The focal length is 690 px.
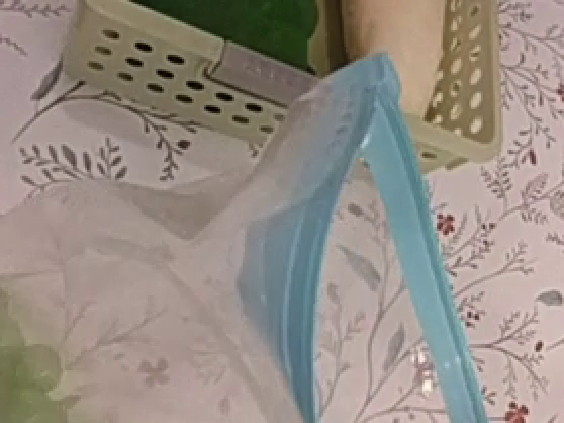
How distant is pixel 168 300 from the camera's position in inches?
12.21

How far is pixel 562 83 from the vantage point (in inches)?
19.51

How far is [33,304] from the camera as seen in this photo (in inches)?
11.02

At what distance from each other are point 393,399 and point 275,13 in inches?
7.97

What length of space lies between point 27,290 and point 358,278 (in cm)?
16.8

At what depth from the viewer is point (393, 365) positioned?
1.163 feet

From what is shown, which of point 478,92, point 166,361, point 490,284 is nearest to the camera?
point 166,361

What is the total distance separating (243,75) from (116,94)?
0.087 meters

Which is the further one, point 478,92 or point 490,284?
point 490,284

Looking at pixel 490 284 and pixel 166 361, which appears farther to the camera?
pixel 490 284

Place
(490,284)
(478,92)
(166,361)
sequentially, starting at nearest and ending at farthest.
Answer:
(166,361), (478,92), (490,284)

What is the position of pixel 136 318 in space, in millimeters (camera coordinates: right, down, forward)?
(-64, 48, 301)

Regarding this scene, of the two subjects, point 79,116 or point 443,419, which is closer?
point 79,116

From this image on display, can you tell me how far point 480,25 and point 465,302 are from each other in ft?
0.517

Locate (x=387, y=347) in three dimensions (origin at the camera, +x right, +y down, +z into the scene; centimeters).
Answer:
(5.4, 7.2, 35.5)

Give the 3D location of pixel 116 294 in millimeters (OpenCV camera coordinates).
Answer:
(-73, 37, 299)

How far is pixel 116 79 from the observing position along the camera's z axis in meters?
0.310

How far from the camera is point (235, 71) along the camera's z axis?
0.266 m

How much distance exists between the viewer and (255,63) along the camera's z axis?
26.7 cm

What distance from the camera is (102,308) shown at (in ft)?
0.964

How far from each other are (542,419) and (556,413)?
14 millimetres

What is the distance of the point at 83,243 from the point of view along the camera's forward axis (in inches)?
11.74

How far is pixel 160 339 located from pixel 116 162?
0.277 feet
